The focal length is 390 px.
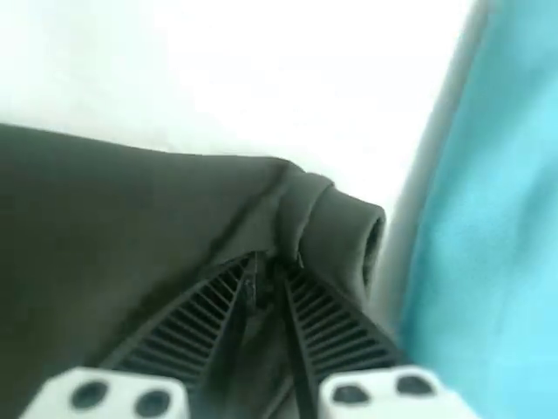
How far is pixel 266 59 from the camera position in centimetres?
12.3

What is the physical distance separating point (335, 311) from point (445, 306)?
34 millimetres

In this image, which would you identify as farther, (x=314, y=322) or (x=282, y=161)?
(x=282, y=161)

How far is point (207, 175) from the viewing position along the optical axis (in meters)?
0.123

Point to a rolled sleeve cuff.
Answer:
(345, 232)

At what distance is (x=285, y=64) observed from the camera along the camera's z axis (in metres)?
0.124

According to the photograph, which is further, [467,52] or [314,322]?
[467,52]

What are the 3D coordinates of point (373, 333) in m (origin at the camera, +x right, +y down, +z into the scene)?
(0.020, 0.029, 0.093)

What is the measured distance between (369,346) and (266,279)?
46 mm

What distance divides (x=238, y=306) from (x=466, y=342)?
2.56 inches

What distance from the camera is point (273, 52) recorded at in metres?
0.123

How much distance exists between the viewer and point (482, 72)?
0.115m

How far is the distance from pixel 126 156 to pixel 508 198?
0.111 metres

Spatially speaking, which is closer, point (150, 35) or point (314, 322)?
point (314, 322)

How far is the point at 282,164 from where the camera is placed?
4.87 inches

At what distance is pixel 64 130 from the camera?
0.125 metres

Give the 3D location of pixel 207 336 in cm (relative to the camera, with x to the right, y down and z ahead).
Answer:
(-1.9, 3.0, 9.4)

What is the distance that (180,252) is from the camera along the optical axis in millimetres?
126
